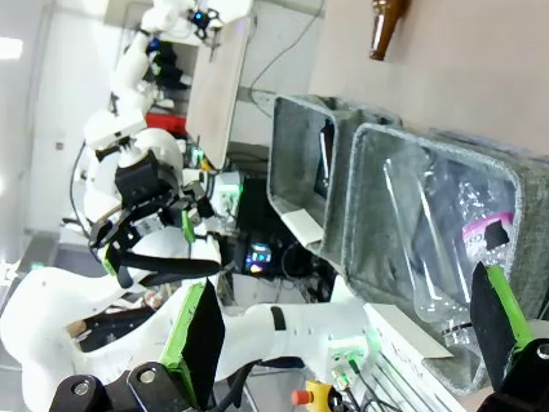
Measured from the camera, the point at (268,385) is 116.1 in away.
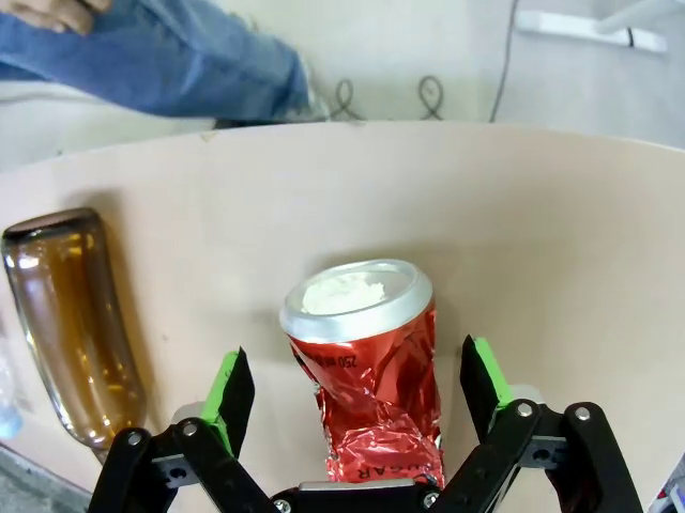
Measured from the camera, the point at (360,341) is 4.3 in away.
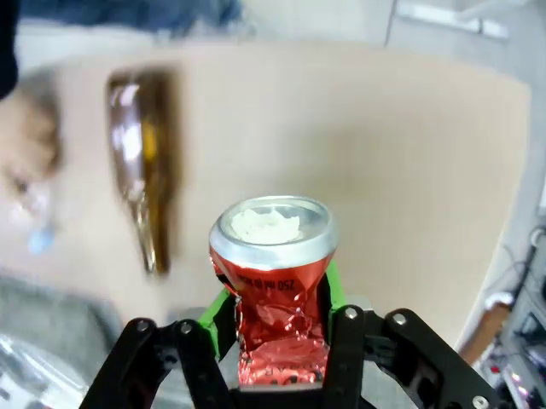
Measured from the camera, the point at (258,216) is 5.0 in away.
